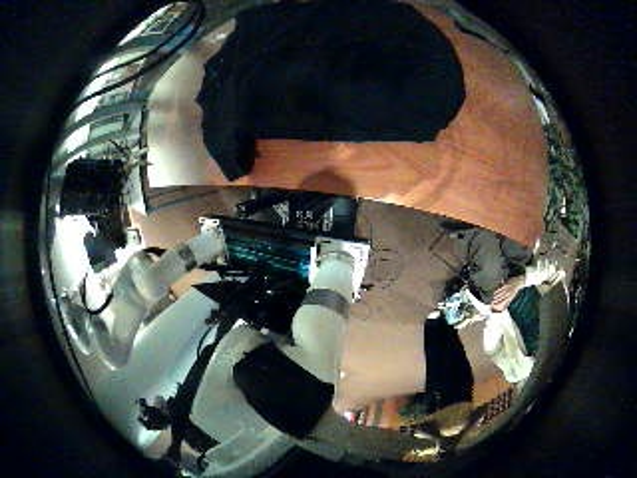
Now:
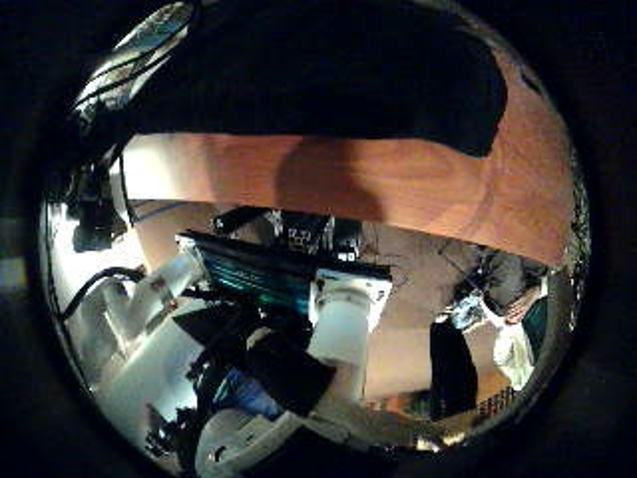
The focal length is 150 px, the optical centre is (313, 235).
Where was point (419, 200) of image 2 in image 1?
[373, 181]
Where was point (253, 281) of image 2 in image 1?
[264, 251]
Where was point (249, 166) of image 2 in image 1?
[277, 162]
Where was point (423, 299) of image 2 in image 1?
[416, 295]
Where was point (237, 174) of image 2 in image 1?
[269, 167]
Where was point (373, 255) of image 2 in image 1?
hidden
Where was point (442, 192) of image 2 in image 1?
[388, 176]
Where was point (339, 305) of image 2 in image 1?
[331, 263]
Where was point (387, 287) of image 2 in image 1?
[366, 248]
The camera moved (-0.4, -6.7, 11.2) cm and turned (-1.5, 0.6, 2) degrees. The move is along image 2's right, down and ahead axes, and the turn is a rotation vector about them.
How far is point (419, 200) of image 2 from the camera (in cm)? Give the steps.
Same point in image 1: (373, 181)
Lens distortion: too large to triangulate
Depth: about 12.2 cm
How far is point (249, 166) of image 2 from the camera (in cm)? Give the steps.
Same point in image 1: (277, 162)
Lens distortion: too large to triangulate
Depth: about 15.9 cm
